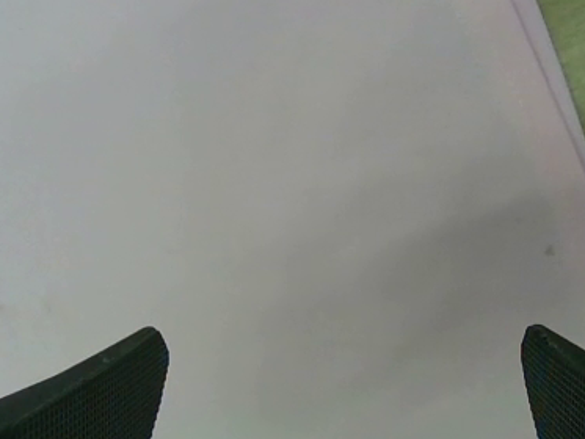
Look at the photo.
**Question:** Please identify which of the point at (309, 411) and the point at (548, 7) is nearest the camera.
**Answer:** point at (548, 7)

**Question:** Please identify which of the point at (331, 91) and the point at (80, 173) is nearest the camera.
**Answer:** point at (331, 91)

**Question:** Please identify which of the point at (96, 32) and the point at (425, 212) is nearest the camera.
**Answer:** point at (425, 212)

